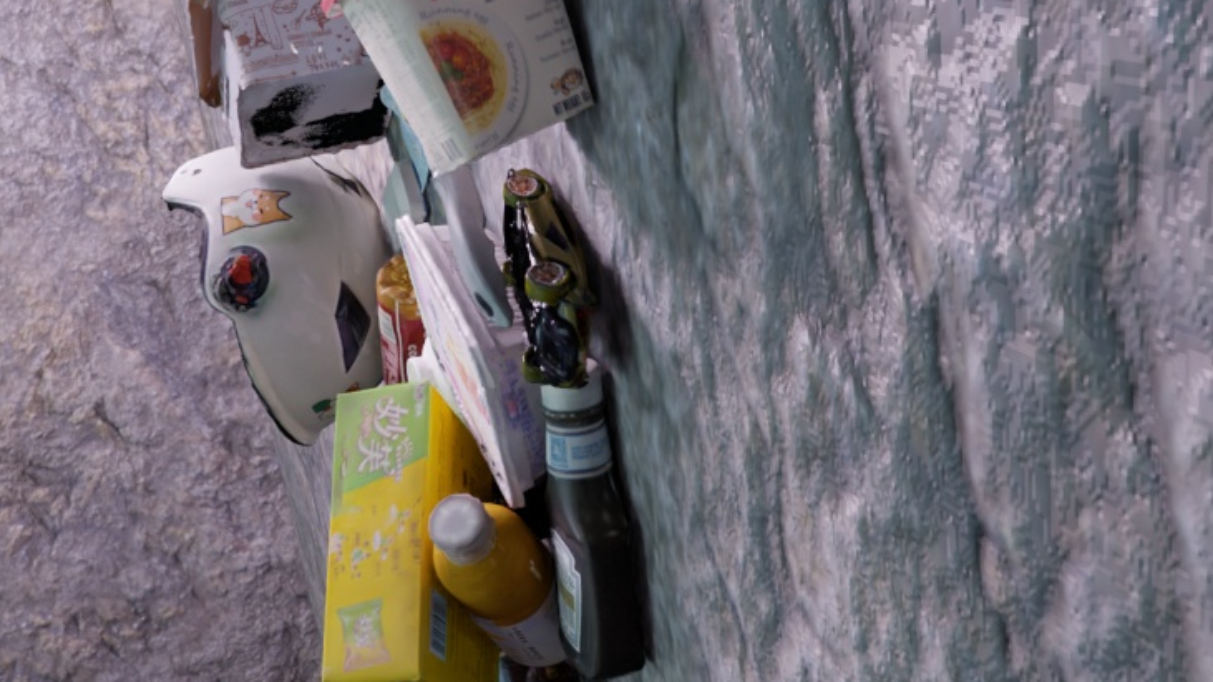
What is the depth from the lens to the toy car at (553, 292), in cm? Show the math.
Edges: (528, 168), (566, 387)
True span across the view: about 12.6 cm
Apparent span = sqrt((566 - 528)^2 + (387 - 168)^2) = 222 px
Focal length: about 1520 px
Distance from the camera = focal length * true span / apparent span = 1520 * 12.6 / 222 = 86.3 cm
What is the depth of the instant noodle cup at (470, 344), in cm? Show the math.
Edges: (396, 221), (526, 503)
True span across the view: about 19.6 cm
Apparent span = sqrt((526 - 396)^2 + (503 - 221)^2) = 311 px
Distance from the camera = focal length * true span / apparent span = 1520 * 19.6 / 311 = 95.8 cm
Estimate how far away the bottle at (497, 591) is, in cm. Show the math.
Edges: (431, 511), (566, 659)
True span across the view: about 12.9 cm
Apparent span = sqrt((566 - 431)^2 + (659 - 511)^2) = 200 px
Distance from the camera = focal length * true span / apparent span = 1520 * 12.9 / 200 = 98.0 cm
